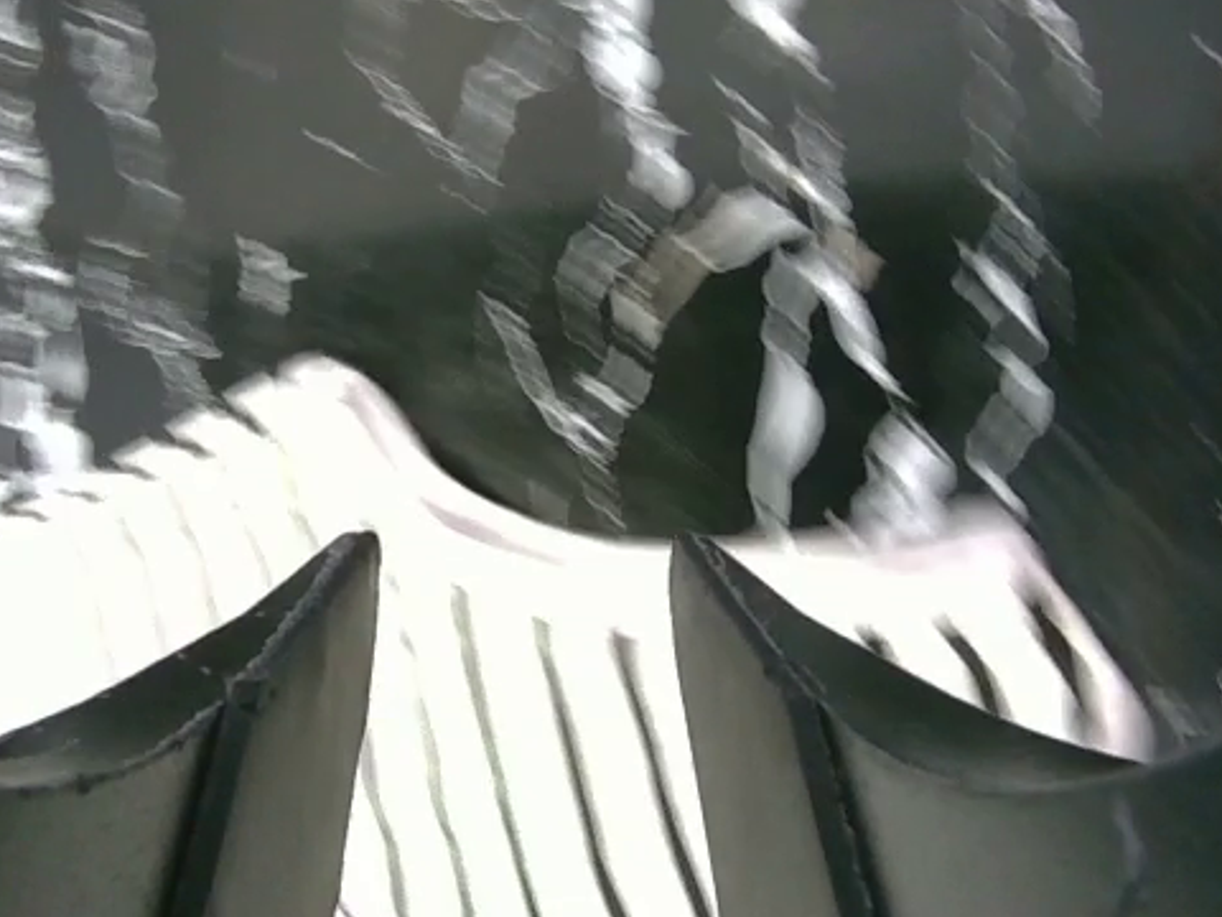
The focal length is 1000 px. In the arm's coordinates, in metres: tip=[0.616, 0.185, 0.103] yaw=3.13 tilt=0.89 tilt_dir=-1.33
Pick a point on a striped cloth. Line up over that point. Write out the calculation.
Striped cloth: pixel (525, 882)
Where the gripper would land: (634, 500)
Gap right in the picture ~ -0.029 m
Gap up in the picture ~ -0.096 m
Picture right, in the arm's axes = (cos(yaw), sin(yaw)) = (cos(3.13), sin(3.13)) = (-1.000, 0.012)
Picture up, in the arm's axes = (-sin(yaw), cos(yaw)) = (-0.012, -1.000)
Move = gap right * picture right + gap up * picture up = -0.029 * (-1.000, 0.012) + (-0.096) * (-0.012, -1.000) = (0.030, 0.096) m
Target = tip + move = (0.616, 0.185) + (0.030, 0.096) = (0.646, 0.281) m
Distance to move = sqrt(0.030**2 + 0.096**2) = 0.101 m
Already lined up (within 0.02 m)? 0.101 >= 0.02, so no
